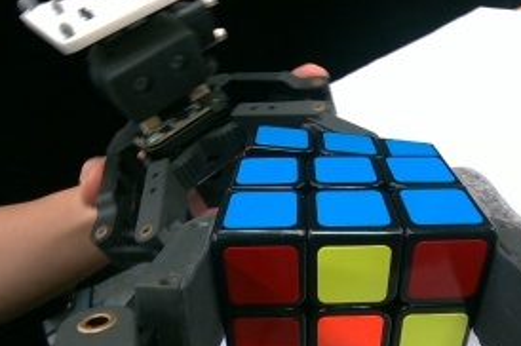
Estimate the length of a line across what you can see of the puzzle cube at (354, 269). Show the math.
Real span ≈ 5.3 cm
Edges: (215, 269), (485, 269)
Span in the image = 485 - 215 = 270 px
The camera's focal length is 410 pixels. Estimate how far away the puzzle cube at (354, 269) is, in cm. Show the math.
Depth = focal length × real span / span in the image = 410 × 5.3 / 270 = 8.0 cm
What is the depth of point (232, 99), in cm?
20.6
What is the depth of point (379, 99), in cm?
47.0
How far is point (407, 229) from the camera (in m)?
0.077
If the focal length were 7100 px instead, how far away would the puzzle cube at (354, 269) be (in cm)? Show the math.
Depth = focal length × real span / span in the image = 7100 × 5.3 / 270 = 139.4 cm
